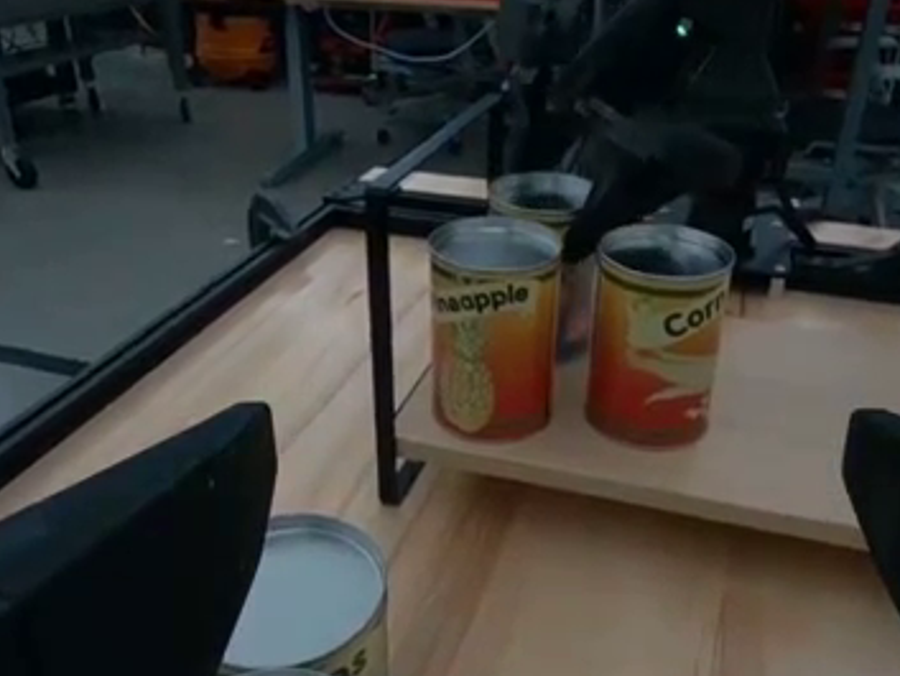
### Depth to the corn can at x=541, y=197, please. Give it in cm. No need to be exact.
48cm.

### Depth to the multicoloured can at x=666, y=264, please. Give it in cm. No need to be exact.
42cm.

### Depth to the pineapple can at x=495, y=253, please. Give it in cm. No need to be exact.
41cm.

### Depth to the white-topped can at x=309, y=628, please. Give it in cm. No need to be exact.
26cm.

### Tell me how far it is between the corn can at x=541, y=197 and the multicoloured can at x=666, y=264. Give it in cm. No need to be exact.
9cm.

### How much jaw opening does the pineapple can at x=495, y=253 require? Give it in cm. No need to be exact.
6cm.

